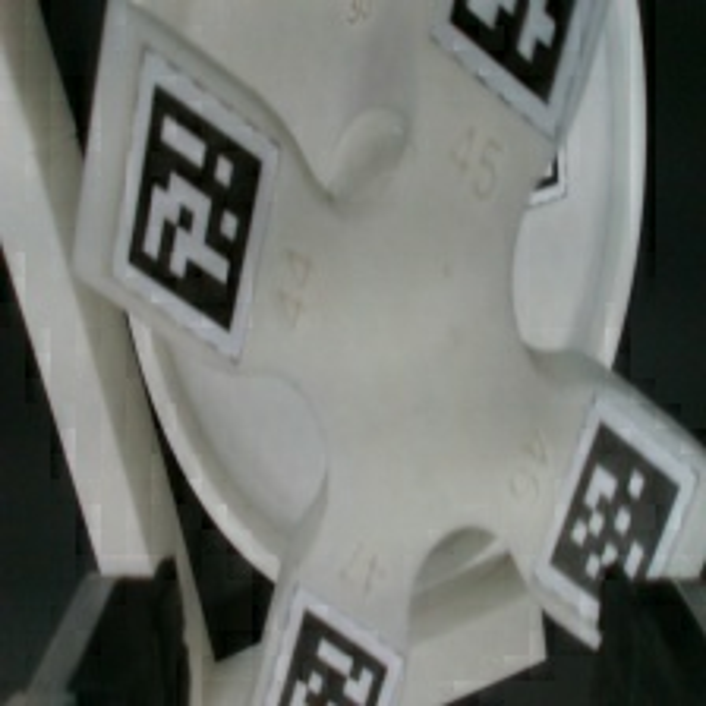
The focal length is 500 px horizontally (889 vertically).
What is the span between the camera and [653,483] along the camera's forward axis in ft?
0.331

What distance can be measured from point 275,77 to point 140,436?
0.333ft

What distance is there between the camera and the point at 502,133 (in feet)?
0.292

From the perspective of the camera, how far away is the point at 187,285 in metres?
0.093

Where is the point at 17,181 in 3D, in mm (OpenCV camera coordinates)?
(-119, -33, 174)

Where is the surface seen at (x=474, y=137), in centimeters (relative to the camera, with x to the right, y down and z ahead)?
(2.1, -2.1, 8.9)

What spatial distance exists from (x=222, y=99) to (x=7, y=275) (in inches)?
6.73

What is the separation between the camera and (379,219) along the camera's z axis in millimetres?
93

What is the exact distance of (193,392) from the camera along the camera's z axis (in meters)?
0.214

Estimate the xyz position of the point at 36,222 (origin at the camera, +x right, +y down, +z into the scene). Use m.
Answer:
(-0.114, -0.025, 0.177)

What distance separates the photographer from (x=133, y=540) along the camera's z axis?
0.202m

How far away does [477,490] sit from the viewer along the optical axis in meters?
0.102

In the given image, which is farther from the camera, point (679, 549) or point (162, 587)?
point (679, 549)

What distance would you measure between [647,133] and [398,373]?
0.160 metres

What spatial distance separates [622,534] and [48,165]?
19.1 centimetres

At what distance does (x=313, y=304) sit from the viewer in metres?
0.095

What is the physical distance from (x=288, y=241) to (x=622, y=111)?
0.516 feet

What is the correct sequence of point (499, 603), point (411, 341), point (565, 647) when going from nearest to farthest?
point (411, 341)
point (499, 603)
point (565, 647)

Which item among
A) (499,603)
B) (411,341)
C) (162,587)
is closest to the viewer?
(162,587)

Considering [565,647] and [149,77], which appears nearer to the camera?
[149,77]

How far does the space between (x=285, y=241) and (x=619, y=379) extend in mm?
70

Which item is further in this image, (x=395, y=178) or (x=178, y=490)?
(x=178, y=490)

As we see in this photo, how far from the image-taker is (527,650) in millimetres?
216
